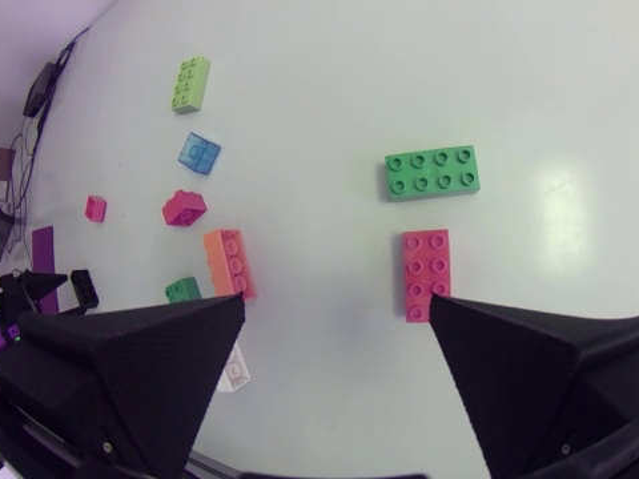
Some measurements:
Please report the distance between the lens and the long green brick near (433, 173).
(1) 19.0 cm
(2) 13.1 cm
1
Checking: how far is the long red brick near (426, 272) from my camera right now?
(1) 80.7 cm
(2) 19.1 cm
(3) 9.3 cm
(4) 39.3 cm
2
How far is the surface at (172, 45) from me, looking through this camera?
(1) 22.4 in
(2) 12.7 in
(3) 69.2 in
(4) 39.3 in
2
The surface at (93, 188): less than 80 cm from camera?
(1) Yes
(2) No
1
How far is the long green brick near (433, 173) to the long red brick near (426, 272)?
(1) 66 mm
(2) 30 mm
1
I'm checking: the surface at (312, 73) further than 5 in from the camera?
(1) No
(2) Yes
2
